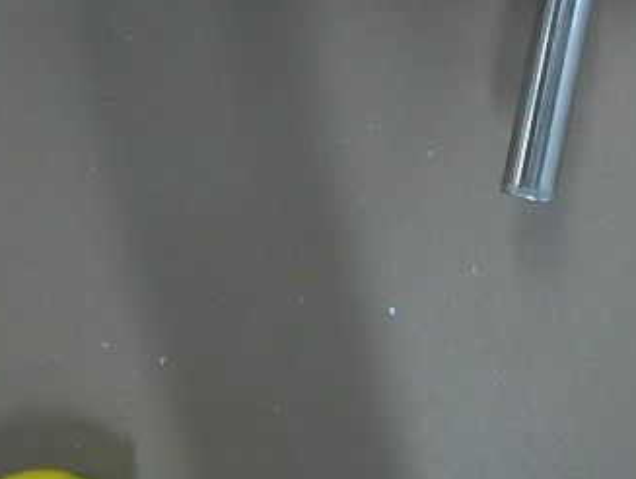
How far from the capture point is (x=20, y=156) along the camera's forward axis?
382mm

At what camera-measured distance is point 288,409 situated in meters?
0.386

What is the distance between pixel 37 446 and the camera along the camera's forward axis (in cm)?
40.7

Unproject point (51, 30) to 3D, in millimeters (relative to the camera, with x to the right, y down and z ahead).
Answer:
(-107, -84, 369)

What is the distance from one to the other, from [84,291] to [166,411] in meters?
0.061

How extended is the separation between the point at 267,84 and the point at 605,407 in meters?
0.190

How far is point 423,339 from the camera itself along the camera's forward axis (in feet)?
1.217

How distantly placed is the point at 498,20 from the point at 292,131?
0.305 feet

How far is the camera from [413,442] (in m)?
0.380

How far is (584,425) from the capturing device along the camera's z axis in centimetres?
36.7

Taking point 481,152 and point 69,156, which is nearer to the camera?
point 481,152

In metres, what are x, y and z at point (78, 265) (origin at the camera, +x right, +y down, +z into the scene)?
(-0.098, 0.010, 0.388)

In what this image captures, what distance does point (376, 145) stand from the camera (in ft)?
1.174

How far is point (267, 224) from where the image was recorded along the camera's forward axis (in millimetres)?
371

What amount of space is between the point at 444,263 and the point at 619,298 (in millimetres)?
72

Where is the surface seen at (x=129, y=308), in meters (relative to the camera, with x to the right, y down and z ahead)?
(-0.078, 0.028, 0.388)

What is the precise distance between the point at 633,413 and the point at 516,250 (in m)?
0.083

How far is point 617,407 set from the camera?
1.193 feet

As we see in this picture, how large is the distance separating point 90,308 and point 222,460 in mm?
85

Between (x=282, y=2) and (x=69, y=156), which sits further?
(x=69, y=156)
